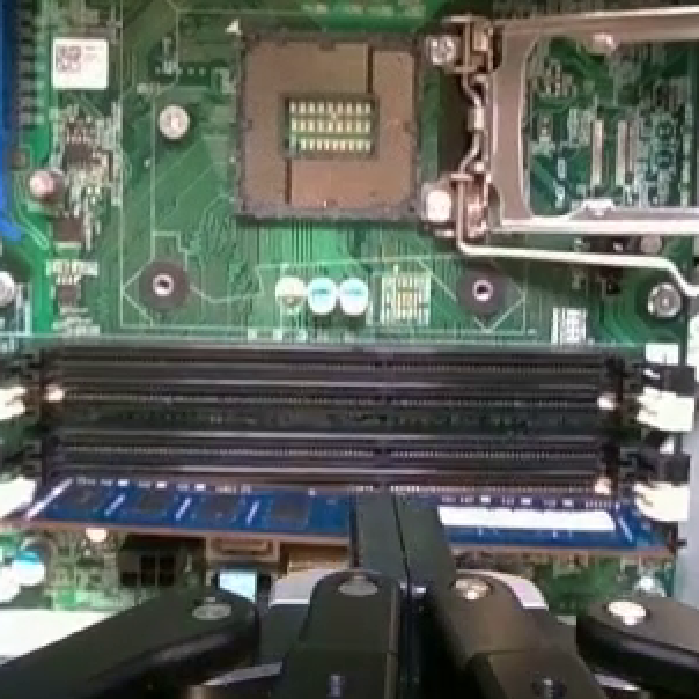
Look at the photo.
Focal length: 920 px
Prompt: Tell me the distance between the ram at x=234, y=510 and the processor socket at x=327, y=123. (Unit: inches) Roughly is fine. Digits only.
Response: 4

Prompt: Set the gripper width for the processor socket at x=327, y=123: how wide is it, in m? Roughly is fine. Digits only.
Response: 0.04

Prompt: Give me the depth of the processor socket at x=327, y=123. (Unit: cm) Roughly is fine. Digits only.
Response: 21

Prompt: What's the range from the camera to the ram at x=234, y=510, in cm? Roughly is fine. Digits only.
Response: 20

